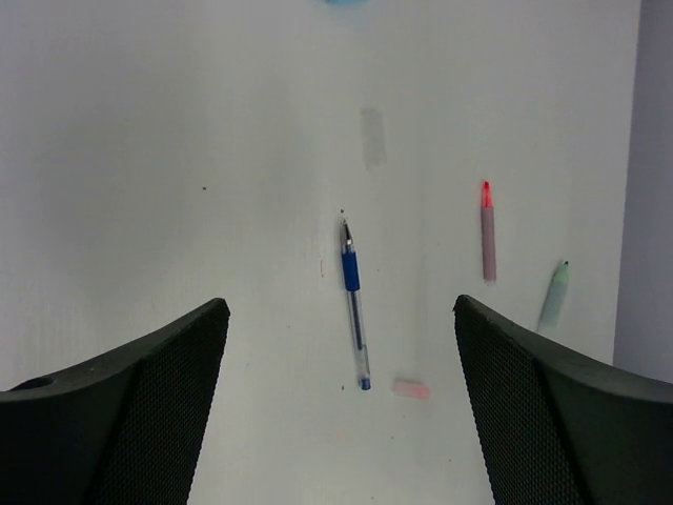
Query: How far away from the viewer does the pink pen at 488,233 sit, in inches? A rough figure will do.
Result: 16 in
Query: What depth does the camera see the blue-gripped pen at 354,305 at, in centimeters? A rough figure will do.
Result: 32 cm
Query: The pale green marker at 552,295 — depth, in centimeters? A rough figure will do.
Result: 51 cm
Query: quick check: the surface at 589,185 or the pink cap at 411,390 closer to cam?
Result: the pink cap at 411,390
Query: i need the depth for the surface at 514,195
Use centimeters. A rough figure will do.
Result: 45 cm
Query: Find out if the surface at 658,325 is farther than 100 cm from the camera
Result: no
